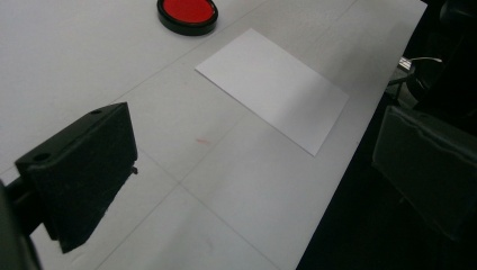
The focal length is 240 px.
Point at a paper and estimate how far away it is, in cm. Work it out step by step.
Position in the image: (255, 71)
Edge pixels: (223, 47), (331, 126)
Apparent size = sqrt((331 - 223)^2 + (126 - 47)^2) = 134 px
Actual size: about 14.6 cm
Depth = focal length * actual size / apparent size = 240 * 14.6 / 134 = 26.1 cm
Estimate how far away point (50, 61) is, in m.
0.214
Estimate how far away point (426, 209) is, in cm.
6.2
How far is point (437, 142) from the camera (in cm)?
6.0
